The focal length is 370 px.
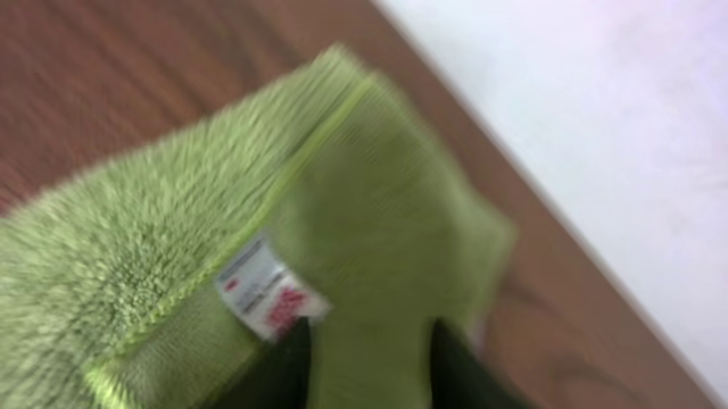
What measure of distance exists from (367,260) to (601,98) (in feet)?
0.59

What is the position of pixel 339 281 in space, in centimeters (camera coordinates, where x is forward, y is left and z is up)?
(18.6, 1.4, -3.8)

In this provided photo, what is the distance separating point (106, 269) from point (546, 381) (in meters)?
0.25

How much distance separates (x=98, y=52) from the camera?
0.518 feet

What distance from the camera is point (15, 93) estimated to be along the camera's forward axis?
0.14 metres

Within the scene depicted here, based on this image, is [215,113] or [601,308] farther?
[601,308]

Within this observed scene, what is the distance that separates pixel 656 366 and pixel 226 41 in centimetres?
38.3

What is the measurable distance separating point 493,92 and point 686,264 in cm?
19.2

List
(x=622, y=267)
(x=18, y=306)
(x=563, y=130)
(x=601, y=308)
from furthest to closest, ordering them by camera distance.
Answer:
(x=622, y=267), (x=601, y=308), (x=563, y=130), (x=18, y=306)

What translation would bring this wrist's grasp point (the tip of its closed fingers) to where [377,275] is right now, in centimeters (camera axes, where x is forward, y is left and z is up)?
(10.1, -0.6, -0.4)

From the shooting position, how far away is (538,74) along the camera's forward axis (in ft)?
0.79

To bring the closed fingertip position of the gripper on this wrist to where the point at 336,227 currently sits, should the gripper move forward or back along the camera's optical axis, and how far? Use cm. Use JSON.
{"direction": "forward", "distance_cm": 9.8}

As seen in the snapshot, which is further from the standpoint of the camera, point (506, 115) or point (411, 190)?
point (506, 115)

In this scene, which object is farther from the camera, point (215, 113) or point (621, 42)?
point (621, 42)

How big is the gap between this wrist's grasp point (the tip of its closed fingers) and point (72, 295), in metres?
0.11

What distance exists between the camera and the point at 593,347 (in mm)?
261

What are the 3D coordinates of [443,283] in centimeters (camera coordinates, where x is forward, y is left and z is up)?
(21.6, -4.5, -4.6)

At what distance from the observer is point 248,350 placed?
158mm

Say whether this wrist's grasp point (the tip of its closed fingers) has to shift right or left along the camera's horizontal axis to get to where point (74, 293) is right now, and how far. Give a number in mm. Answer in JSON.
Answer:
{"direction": "left", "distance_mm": 105}

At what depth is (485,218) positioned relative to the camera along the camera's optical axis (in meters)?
0.24

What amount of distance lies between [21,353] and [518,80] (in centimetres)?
28.6

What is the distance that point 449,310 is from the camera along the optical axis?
21.4 centimetres

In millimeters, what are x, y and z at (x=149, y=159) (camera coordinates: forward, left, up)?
(157, 93, 20)

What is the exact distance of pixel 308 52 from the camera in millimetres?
209

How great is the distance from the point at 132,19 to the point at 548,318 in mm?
292

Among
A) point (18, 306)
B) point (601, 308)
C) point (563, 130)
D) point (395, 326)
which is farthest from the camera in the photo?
point (601, 308)

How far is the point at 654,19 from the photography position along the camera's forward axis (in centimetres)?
19.4
